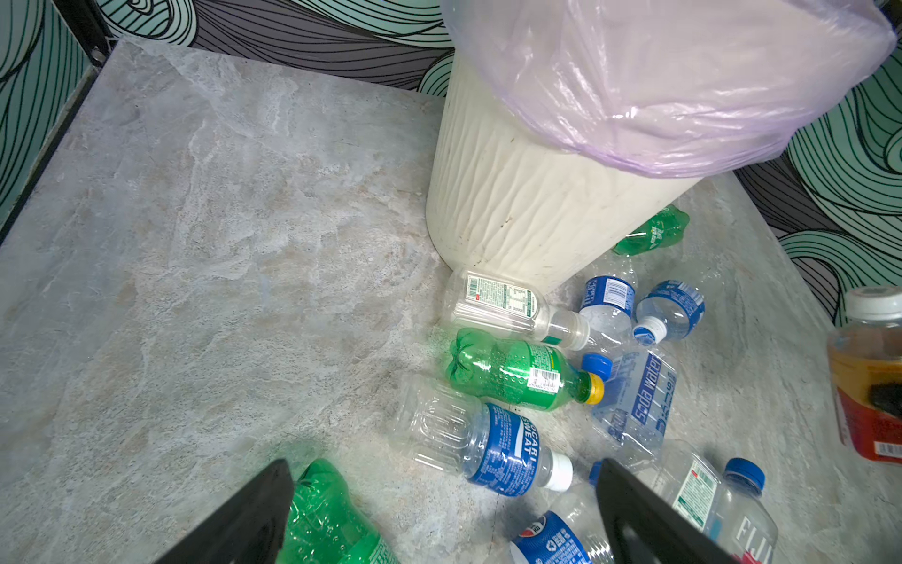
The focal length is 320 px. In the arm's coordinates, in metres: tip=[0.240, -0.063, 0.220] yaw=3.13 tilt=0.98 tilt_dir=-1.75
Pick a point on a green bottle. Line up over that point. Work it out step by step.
Green bottle: at (331, 517)
Spot straight below the gripper: (382, 475)
Gap right in the picture: about -0.036 m
Gap up in the picture: about -0.023 m
Picture right, in the arm's axes = (cos(yaw), sin(yaw)) = (cos(3.13), sin(3.13)) = (-1.000, 0.012)
Picture up, in the arm's axes = (-sin(yaw), cos(yaw)) = (-0.012, -1.000)
Move = gap right * picture right + gap up * picture up = -0.036 * (-1.000, 0.012) + (-0.023) * (-0.012, -1.000) = (0.036, 0.023) m
New position = tip + move = (0.240, -0.063) + (0.036, 0.023) = (0.276, -0.040) m
Distance to move = sqrt(0.036^2 + 0.023^2) = 0.043 m
Lined up before moving (within 0.02 m)? 0.043 >= 0.02, so no
